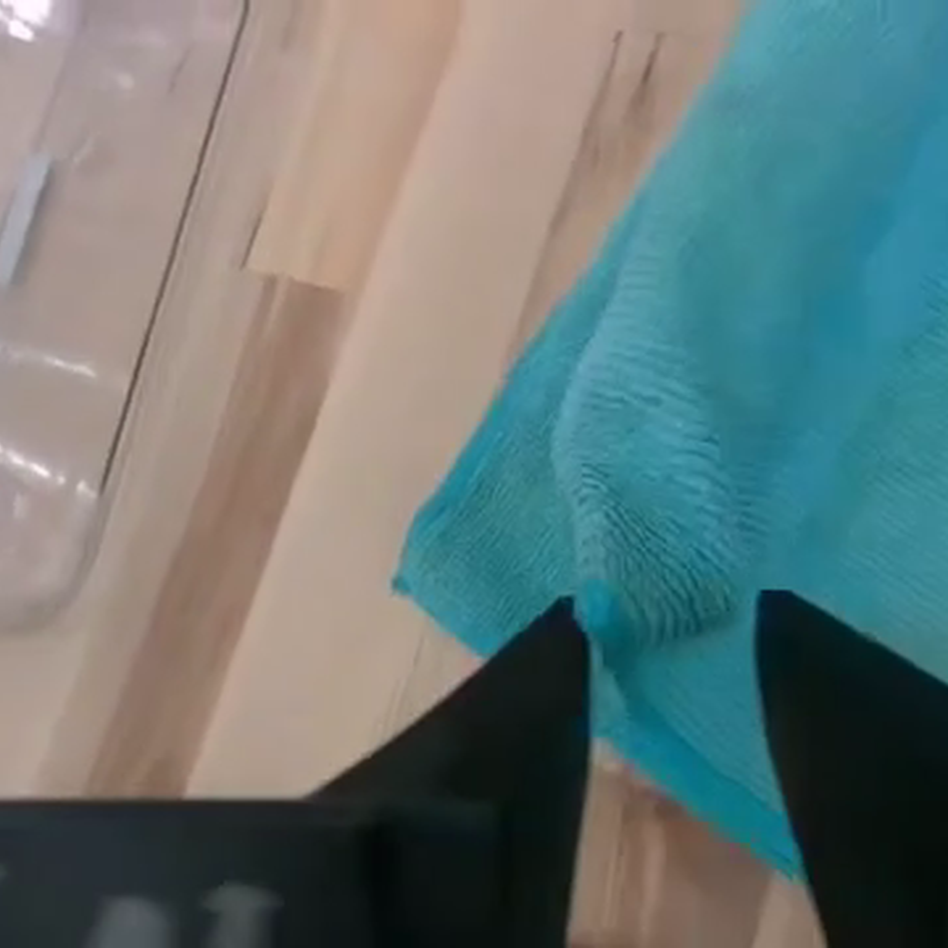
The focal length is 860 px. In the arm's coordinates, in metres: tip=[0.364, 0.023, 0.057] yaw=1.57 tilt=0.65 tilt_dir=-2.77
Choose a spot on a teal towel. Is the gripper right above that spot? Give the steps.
Teal towel: at (651, 541)
Going straight down, the gripper lands at: (716, 650)
Offset right in the image ≈ -0.007 m
Offset up in the image ≈ 0.016 m
Image right, in the arm's axes = (cos(yaw), sin(yaw)) = (cos(1.57), sin(1.57)) = (0.001, 1.000)
Image up, in the arm's axes = (-sin(yaw), cos(yaw)) = (-1.000, 0.001)
Move = offset right × image right + offset up × image up = -0.007 × (0.001, 1.000) + 0.016 × (-1.000, 0.001) = (-0.016, -0.007) m
New position = tip + move = (0.364, 0.023) + (-0.016, -0.007) = (0.348, 0.016) m
Distance to move = √((-0.016)² + (-0.007)²) = 0.017 m
Lined up (within 0.02 m)? 0.017 < 0.02, so yes
